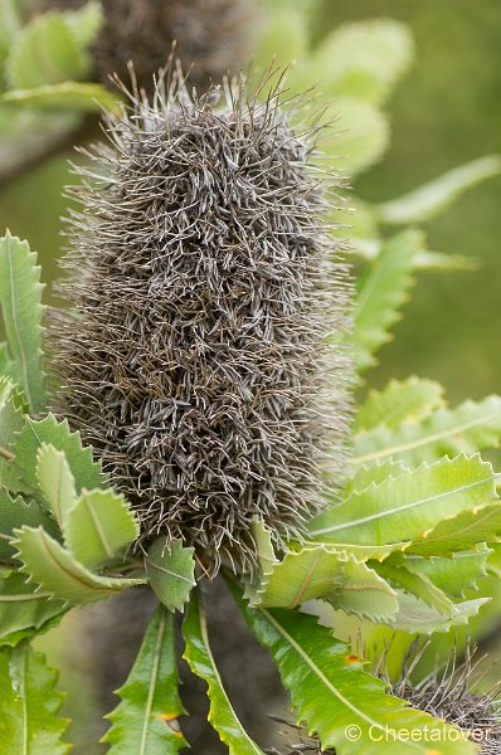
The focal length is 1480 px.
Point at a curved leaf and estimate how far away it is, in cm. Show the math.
Pixel: (343, 690)
Endpoints: (237, 597), (471, 753)
Size in the image = sqrt((471 - 237)**2 + (753 - 597)**2) = 281 px
True size ~ 7.1 cm
Depth = focal length * true size / size in the image = 1480 * 7.1 / 281 = 37.4 cm
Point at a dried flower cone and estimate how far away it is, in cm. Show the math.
Pixel: (208, 321)
Endpoints: (178, 76), (227, 555)
Size in the image = sqrt((227 - 178)**2 + (555 - 76)**2) = 481 px
True size ~ 12.7 cm
Depth = focal length * true size / size in the image = 1480 * 12.7 / 481 = 39.1 cm
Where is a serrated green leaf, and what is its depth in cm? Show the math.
Pixel: (407, 503)
Endpoints: (309, 537), (492, 475)
Size in the image = sqrt((492 - 309)**2 + (537 - 475)**2) = 193 px
True size ~ 5.0 cm
Depth = focal length * true size / size in the image = 1480 * 5.0 / 193 = 38.3 cm
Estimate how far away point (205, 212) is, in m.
0.385
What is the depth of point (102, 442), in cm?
39.8
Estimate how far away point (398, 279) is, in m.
0.494
